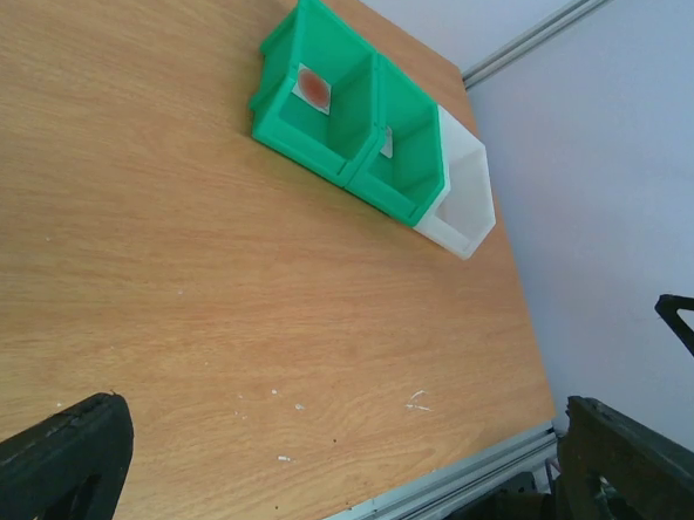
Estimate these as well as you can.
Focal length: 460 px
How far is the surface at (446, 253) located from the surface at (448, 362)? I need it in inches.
Roughly 6.5in
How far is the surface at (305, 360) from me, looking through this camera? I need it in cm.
Roughly 43.2cm
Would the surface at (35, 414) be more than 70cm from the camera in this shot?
No
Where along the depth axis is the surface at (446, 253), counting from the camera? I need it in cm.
Roughly 67.6cm
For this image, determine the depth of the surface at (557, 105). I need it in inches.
Roughly 33.5in
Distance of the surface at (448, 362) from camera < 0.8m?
Yes
